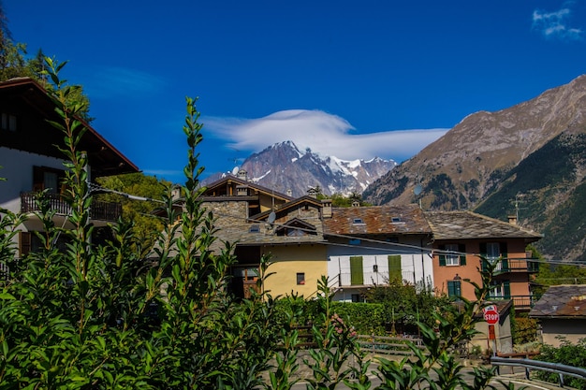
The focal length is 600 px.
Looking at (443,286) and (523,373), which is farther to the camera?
(443,286)

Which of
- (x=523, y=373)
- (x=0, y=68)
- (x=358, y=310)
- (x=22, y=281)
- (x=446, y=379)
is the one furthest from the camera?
(x=0, y=68)

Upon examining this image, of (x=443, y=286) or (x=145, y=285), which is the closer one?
(x=145, y=285)

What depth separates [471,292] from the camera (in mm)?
40125

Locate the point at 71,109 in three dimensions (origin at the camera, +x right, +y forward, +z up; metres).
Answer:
(-1.47, 4.02, 0.57)

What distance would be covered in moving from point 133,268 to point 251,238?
1424 inches

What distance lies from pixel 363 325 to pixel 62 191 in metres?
31.1

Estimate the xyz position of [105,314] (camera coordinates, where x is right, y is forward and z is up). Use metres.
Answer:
(-1.29, 4.14, -0.82)

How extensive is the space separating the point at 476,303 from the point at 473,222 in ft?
149

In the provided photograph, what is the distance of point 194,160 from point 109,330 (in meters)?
1.29

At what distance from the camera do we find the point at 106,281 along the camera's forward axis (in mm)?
4379

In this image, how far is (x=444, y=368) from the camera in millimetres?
3191

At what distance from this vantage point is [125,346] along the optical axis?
12.7ft

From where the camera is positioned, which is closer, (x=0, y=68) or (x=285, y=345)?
(x=285, y=345)

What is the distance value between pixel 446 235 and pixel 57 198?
1146 inches

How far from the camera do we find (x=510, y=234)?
4353 cm

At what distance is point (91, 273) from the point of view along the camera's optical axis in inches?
168

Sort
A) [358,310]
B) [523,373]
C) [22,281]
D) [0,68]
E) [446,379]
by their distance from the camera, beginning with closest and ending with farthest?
[446,379]
[22,281]
[523,373]
[358,310]
[0,68]

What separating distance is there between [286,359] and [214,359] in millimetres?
555

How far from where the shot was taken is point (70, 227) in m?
23.6

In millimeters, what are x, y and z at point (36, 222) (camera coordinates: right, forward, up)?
(-9791, 23031, -1034)

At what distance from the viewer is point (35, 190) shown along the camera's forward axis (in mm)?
22922

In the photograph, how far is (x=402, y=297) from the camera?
35750 millimetres
